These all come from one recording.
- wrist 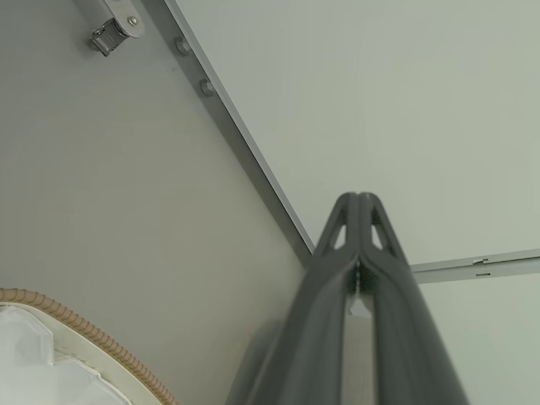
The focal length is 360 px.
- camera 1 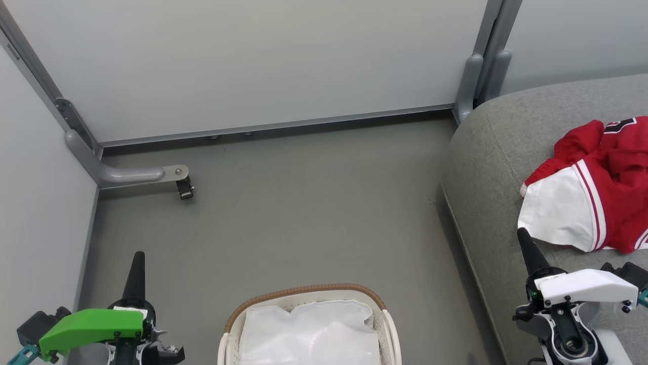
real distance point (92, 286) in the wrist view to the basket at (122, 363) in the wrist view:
6.9 in.
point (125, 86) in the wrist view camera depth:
25.2 in.
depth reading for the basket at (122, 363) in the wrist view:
15.8 in.
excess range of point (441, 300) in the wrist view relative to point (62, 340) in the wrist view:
20.3 in.
